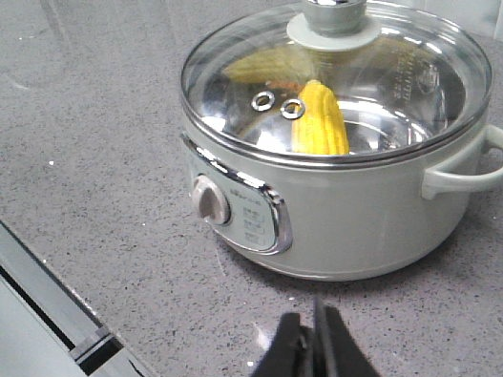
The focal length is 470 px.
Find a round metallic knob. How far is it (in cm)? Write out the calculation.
Location: (211, 204)
Edges: (197, 177), (220, 223)
Apparent size = sqrt((220 - 197)^2 + (223 - 177)^2) = 51 px
Physical size: about 3.7 cm
Depth = focal length * physical size / apparent size = 470 * 3.7 / 51 = 34.1 cm
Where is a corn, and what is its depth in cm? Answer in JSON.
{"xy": [319, 133], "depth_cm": 35.1}
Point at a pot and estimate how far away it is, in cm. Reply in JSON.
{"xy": [321, 212], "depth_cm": 31.3}
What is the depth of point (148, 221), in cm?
45.2
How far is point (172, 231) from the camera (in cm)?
44.1
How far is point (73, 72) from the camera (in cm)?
66.5
